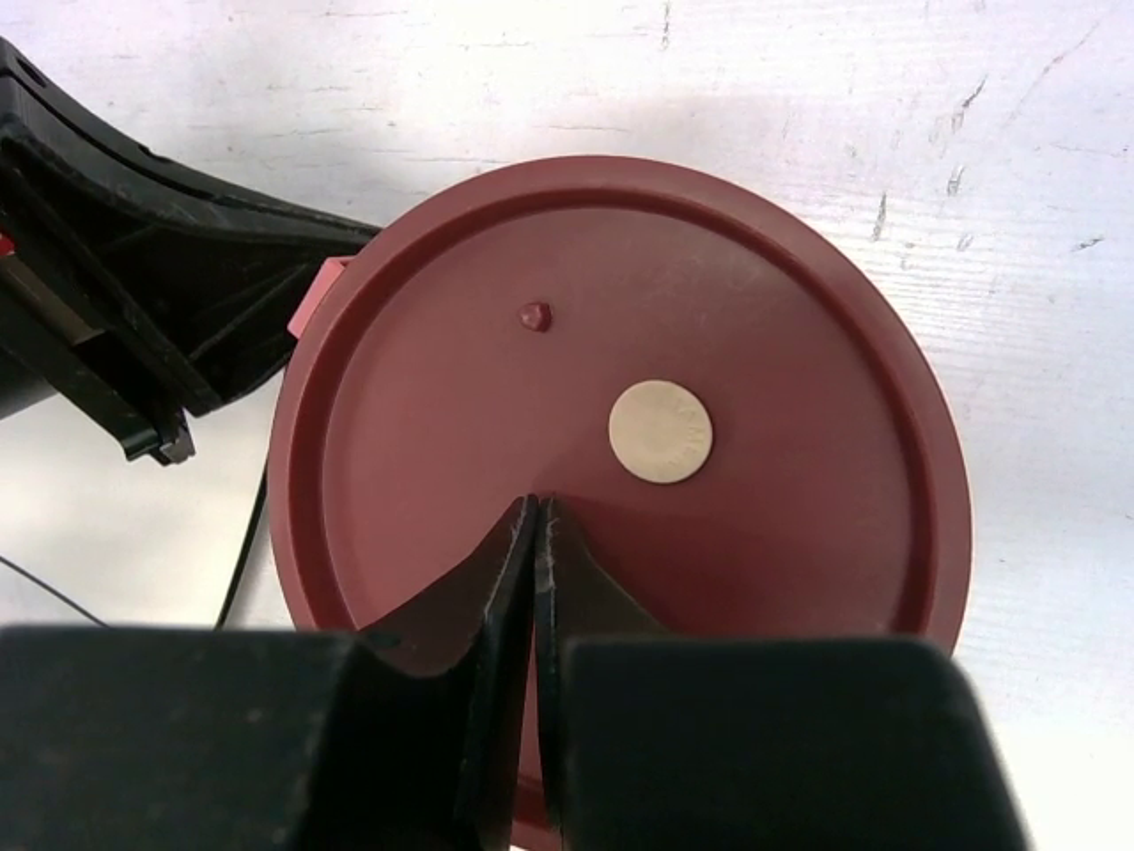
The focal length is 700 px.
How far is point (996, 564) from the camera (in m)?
0.240
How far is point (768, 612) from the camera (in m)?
0.136
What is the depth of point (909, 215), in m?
0.235
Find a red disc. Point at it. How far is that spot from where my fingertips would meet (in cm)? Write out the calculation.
Where the fingertips would meet: pixel (538, 513), depth ≈ 14.9 cm
Red disc: pixel (463, 364), depth ≈ 15.0 cm
Ahead = object depth − fingertip depth = 15.0 − 14.9 = 0.1 cm
Right of the fingertips ≈ -1.6 cm
Down from the fingertips ≈ -3.2 cm
Straight-line distance = √(ahead² + right² + down²) = √(0.1² + (-1.6)² + (-3.2)²) = 3.6 cm
